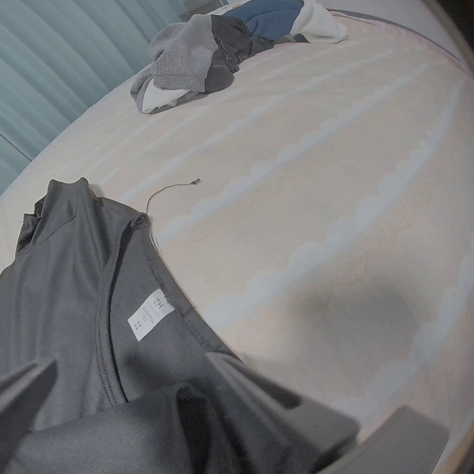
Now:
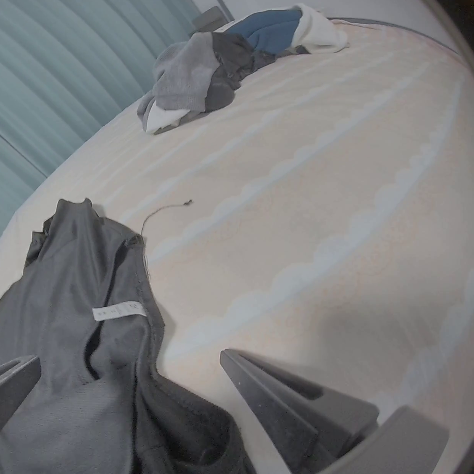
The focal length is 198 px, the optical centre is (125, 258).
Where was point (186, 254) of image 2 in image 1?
[197, 232]
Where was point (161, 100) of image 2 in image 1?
[160, 79]
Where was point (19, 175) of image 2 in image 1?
[3, 159]
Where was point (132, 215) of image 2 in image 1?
[135, 194]
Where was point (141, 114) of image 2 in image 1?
[134, 94]
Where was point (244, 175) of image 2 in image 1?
[252, 156]
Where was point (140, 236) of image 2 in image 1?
[145, 215]
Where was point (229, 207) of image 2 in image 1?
[239, 186]
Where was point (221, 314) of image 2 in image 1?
[240, 291]
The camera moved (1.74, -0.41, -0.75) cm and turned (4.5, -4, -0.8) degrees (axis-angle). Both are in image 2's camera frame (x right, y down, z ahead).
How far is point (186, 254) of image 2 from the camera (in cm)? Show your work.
In image 1: (197, 232)
Lens distortion: small
With the camera's turn undone = (197, 232) rotated by (-4.5, 4, 0.8) degrees = (213, 248)
Shift in x = 213 − 186 = 27 px
Pixels from centre = 213 − 125 = 88 px
Depth = (focal length × move right − pixels from centre × move ahead) / shift = (198 × 1.74 − 88 × (-0.75)) / 27 = (344.52 − (-66)) / 27 = 410.52 / 27 = 15.2 cm
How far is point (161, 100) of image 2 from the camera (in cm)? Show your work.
In image 1: (160, 79)
Lens distortion: too large to triangulate
Depth ≈ 26.5 cm
